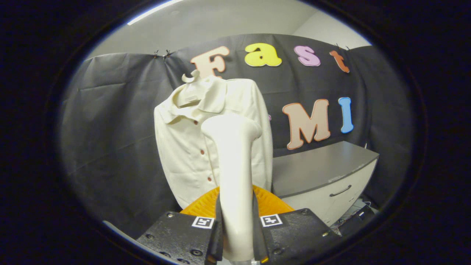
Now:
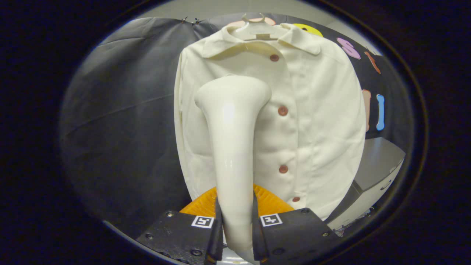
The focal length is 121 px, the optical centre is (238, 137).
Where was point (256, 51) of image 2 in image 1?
[187, 118]
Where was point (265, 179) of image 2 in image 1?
[203, 185]
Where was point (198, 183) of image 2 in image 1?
[177, 190]
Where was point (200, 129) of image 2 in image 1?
[171, 161]
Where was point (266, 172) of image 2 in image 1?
[202, 181]
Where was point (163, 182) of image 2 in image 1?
[158, 191]
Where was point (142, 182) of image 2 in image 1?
[145, 191]
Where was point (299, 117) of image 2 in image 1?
[210, 154]
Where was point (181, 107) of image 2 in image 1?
[161, 149]
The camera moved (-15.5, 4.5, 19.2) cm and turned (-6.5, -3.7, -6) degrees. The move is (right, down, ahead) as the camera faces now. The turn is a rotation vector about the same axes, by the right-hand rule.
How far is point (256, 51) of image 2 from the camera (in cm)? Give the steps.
Same point in image 1: (187, 118)
Lens distortion: too large to triangulate
Depth ≈ 15.2 cm
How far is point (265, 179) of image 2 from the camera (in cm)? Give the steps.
Same point in image 1: (203, 185)
Lens distortion: too large to triangulate
Depth ≈ 19.1 cm
